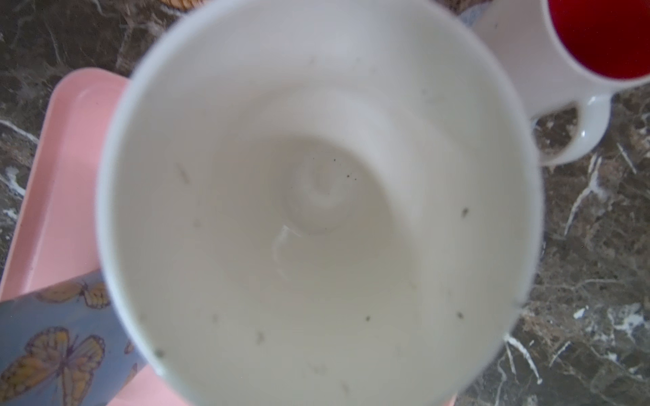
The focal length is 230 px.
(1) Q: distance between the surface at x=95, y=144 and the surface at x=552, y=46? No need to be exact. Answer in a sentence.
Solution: The actual distance between the surface at x=95, y=144 and the surface at x=552, y=46 is close to 31 centimetres.
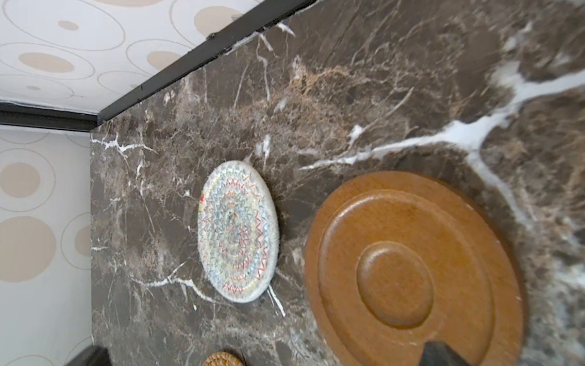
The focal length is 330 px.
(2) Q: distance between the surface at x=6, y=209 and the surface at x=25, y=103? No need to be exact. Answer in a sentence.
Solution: The actual distance between the surface at x=6, y=209 and the surface at x=25, y=103 is close to 17 centimetres.
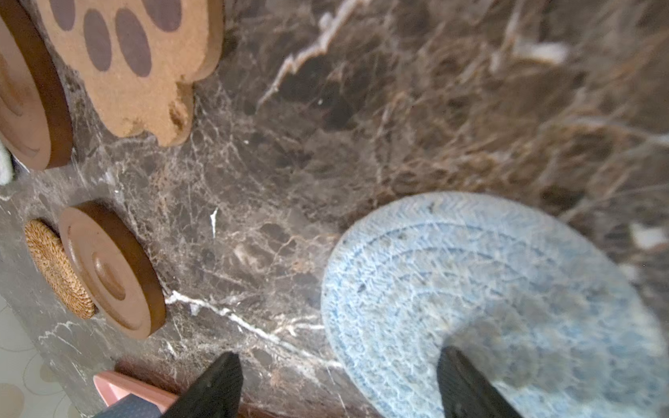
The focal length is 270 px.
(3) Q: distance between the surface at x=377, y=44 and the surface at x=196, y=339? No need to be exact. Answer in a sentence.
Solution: The actual distance between the surface at x=377, y=44 and the surface at x=196, y=339 is close to 21 centimetres.
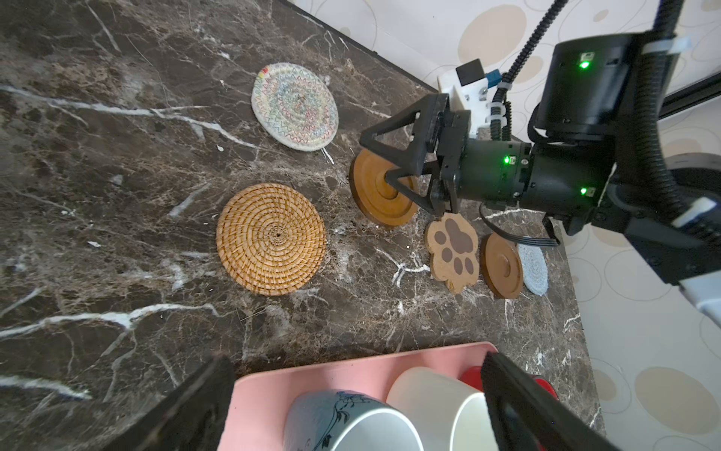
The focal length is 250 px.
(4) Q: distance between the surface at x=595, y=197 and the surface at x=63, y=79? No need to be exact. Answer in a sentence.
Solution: The actual distance between the surface at x=595, y=197 and the surface at x=63, y=79 is close to 43 centimetres.
